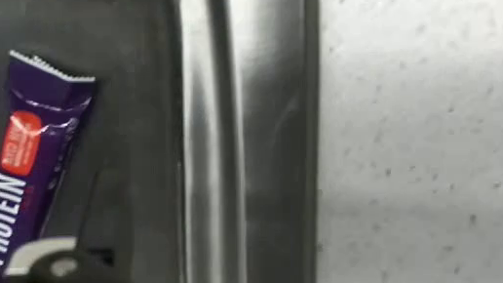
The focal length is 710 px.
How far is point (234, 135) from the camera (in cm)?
26.7
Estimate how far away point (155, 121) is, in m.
0.403
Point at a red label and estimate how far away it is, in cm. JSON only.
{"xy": [19, 151], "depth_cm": 40.2}
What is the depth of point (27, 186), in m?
0.407
